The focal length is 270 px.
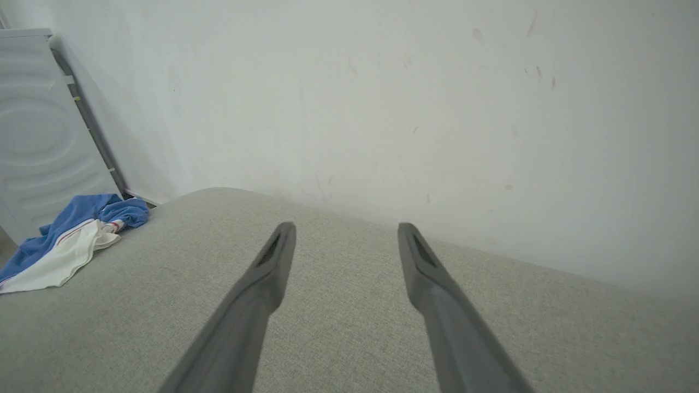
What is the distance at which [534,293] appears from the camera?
0.28 meters

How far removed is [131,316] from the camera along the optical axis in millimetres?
279

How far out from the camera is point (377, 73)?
0.44 meters

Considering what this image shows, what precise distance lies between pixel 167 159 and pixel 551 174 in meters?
1.19

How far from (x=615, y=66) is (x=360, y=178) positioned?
401mm

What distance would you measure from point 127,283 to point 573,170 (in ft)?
1.94

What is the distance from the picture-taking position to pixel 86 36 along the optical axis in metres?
0.98

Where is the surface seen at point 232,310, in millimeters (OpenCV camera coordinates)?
(-31, 31, 73)

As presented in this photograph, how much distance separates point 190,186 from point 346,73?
2.727 ft

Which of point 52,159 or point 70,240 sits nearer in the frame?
point 70,240

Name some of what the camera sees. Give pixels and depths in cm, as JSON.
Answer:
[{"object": "garment", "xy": [71, 240], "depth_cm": 40.4}]

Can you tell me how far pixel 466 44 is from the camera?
13.84 inches

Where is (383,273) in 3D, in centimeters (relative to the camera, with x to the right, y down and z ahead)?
(4.2, 9.1, 31.4)

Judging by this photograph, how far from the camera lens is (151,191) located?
50.57 inches

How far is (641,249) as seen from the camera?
337 millimetres

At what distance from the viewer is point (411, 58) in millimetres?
398

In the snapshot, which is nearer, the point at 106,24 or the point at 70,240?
the point at 70,240

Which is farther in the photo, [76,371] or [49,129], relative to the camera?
[49,129]
